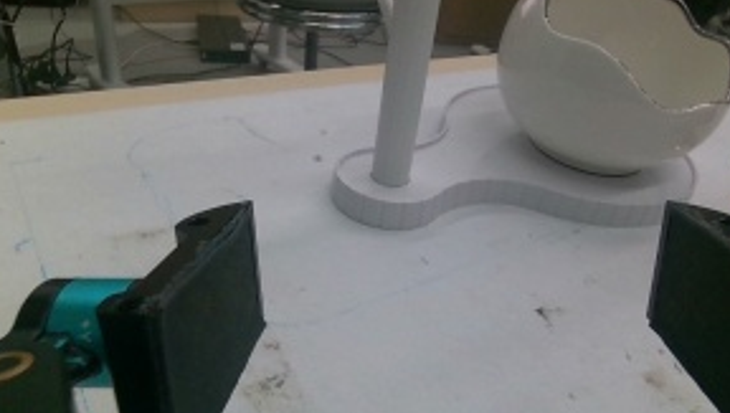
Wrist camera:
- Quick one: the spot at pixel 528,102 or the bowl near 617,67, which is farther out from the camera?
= spot at pixel 528,102
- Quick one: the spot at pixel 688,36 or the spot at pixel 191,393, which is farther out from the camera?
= spot at pixel 688,36
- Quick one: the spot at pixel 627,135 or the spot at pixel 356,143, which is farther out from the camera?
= spot at pixel 356,143
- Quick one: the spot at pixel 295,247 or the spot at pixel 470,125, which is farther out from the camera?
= spot at pixel 470,125
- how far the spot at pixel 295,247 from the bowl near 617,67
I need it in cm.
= 17.6
